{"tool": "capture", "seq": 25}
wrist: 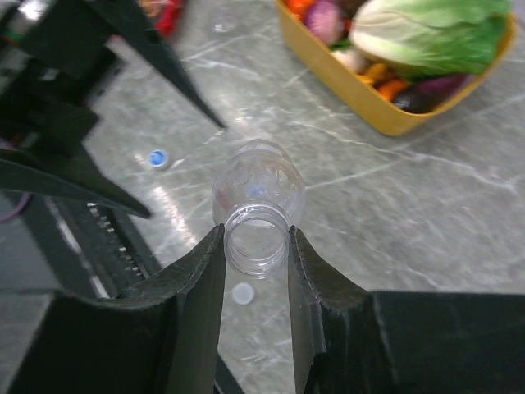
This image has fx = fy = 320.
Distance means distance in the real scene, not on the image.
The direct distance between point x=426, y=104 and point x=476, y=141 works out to 15 cm.
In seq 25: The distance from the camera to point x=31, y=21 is 15 cm.
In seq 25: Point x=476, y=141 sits 50 cm from the camera.
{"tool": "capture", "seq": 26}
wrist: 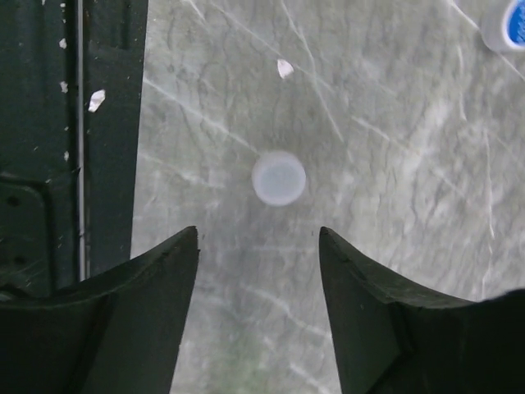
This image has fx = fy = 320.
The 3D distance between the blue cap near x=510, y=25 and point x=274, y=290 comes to 22 cm.
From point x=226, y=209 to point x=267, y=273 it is 6 cm.
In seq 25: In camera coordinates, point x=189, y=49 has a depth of 57 cm.
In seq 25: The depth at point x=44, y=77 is 19 cm.
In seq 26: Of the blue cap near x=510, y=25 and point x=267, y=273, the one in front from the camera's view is the blue cap near x=510, y=25.
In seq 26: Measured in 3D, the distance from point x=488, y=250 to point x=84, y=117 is 30 cm.
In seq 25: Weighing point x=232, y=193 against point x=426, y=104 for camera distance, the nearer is point x=232, y=193.
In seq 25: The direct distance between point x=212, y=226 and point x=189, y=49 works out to 32 cm.
